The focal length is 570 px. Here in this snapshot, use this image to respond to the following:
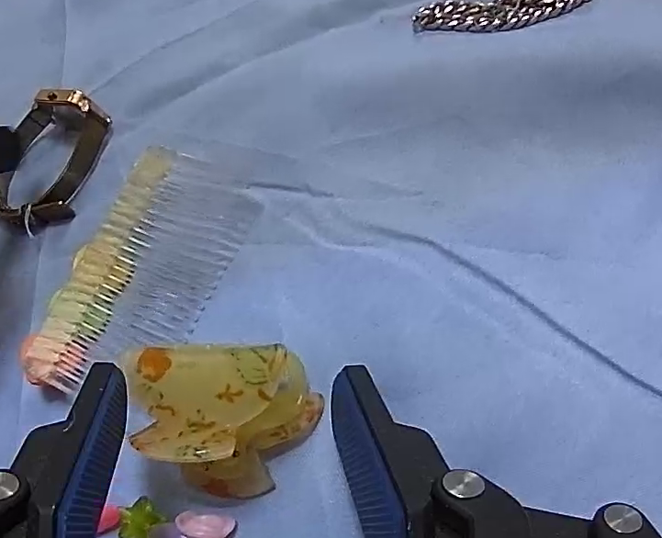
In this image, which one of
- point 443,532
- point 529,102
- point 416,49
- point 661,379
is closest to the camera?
point 443,532

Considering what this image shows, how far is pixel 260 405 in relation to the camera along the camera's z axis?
0.119m

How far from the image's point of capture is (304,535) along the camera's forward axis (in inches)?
4.59

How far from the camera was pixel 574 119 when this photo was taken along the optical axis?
5.55 inches

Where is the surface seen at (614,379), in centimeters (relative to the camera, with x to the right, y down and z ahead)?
(6.2, 2.4, 10.9)

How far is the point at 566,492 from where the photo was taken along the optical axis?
102mm

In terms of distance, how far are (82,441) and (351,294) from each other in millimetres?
76

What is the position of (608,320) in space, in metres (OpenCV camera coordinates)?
(0.062, 0.012, 0.115)

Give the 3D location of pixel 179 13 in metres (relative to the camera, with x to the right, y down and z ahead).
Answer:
(-0.065, -0.114, 0.227)

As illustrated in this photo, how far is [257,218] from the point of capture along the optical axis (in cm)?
16.3

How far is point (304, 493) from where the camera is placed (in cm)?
12.2

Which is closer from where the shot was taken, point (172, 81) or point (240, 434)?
point (240, 434)

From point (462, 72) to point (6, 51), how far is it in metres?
0.266

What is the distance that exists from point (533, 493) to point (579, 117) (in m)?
0.096

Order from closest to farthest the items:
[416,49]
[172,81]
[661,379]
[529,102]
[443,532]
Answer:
[443,532] → [661,379] → [529,102] → [416,49] → [172,81]

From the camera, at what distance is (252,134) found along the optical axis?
0.179 m

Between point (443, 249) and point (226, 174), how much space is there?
7.5 centimetres

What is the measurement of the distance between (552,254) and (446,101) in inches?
2.30

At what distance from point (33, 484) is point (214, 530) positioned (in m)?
0.055

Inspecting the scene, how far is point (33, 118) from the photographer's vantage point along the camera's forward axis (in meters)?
0.220

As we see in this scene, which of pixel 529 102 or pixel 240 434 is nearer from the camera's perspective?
pixel 240 434

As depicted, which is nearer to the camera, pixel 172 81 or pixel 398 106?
pixel 398 106

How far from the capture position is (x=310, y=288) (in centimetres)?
14.7
